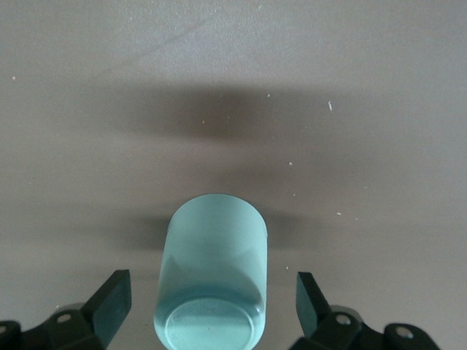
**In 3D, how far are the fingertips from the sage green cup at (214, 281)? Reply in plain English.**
I estimate 3.5 centimetres.

